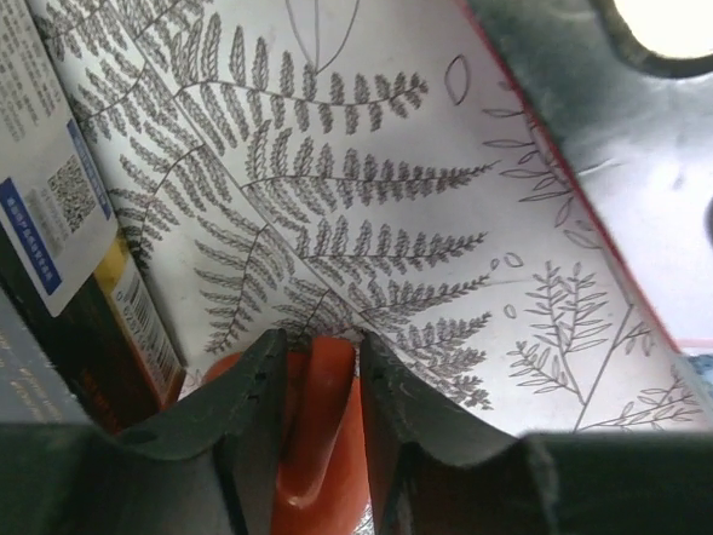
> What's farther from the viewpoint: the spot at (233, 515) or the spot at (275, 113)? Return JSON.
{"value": "spot at (275, 113)"}
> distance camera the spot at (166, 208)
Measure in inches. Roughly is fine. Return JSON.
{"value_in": 5}
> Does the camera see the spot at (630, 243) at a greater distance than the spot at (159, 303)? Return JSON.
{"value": false}
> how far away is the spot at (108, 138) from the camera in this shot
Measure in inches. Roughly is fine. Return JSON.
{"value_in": 5}
